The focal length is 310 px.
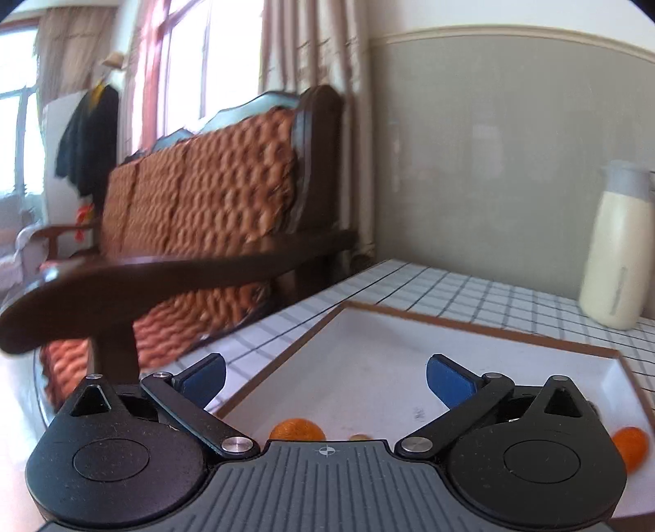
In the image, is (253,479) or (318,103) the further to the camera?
(318,103)

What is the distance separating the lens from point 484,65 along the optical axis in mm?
462

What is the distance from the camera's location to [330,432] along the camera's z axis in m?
0.22

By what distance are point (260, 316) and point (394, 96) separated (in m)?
0.57

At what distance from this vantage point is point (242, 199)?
0.66 m

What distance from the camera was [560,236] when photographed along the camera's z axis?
1.553ft

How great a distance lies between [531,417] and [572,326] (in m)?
0.44

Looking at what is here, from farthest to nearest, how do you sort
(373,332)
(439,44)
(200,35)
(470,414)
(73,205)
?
(73,205) → (200,35) → (439,44) → (373,332) → (470,414)

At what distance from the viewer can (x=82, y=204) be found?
165.9cm

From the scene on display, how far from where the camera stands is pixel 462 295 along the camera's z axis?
487mm

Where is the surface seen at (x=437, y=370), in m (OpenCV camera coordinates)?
(0.048, 0.038, 0.124)

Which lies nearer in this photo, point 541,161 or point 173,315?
point 541,161

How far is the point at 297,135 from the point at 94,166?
1787 mm

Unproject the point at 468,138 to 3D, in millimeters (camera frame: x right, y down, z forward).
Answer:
(296, -303, 541)

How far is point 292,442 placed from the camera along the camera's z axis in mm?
61

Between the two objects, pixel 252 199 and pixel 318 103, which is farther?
pixel 252 199

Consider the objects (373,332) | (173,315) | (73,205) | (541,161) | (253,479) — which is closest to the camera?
(253,479)

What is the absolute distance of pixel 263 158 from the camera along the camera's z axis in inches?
24.79

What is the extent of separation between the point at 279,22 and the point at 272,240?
64.5 cm

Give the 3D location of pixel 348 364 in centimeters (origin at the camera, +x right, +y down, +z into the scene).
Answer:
(2.2, 8.3, 30.3)

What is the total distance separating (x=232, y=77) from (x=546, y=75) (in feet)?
3.77

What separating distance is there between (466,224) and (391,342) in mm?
400

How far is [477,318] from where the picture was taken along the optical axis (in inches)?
15.91
